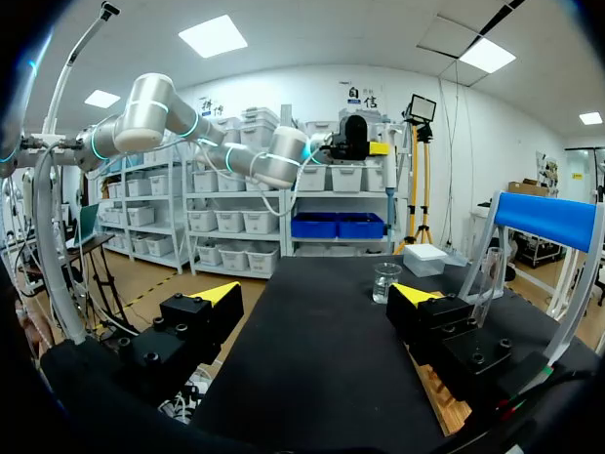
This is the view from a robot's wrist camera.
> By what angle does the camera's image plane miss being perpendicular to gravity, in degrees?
77
